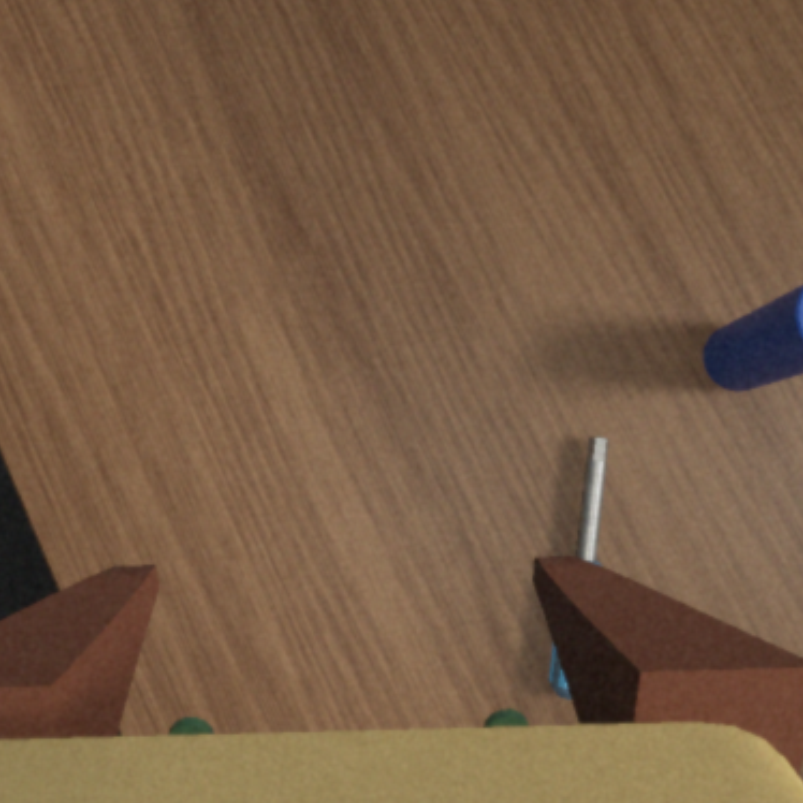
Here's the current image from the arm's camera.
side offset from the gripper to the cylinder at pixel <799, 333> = Right: 0.149 metres
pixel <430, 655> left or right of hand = Right
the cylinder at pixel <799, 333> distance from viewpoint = 0.244 metres
